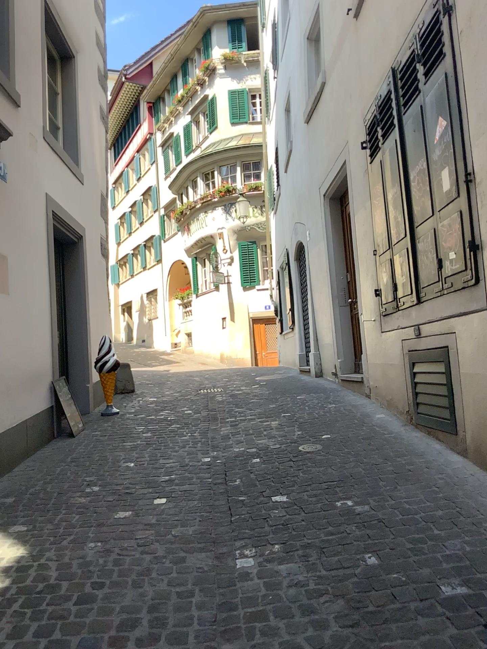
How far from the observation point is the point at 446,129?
11.7 ft

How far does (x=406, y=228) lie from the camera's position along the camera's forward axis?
4.54 meters

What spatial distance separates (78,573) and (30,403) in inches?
101

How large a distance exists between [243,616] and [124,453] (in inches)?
102

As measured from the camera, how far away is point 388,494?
323 centimetres

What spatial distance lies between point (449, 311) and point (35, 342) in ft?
11.7

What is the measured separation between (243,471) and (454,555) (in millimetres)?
1763

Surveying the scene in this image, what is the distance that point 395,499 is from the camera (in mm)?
3148

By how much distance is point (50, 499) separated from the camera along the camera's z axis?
11.7 feet

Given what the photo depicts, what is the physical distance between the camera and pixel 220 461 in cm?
421

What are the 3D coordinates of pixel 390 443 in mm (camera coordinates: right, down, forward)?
(1143, 947, 4227)

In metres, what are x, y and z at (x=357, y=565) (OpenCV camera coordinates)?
(0.51, 1.10, 2.45)

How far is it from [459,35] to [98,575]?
3.58 m

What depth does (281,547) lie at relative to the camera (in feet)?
8.86

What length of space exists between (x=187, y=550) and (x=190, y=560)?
11 centimetres

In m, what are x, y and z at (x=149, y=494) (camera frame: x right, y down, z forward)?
(-0.62, 1.13, 3.56)

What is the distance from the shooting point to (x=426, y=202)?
13.3ft

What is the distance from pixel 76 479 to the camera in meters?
3.93
